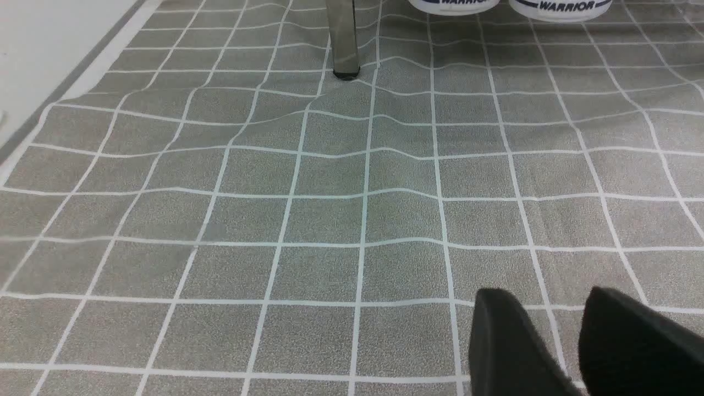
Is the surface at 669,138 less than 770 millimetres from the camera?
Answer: yes
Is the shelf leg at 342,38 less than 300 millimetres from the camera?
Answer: no
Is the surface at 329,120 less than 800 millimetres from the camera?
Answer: yes
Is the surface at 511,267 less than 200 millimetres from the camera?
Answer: no
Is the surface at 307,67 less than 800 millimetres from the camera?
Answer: yes
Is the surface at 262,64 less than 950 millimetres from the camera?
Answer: yes
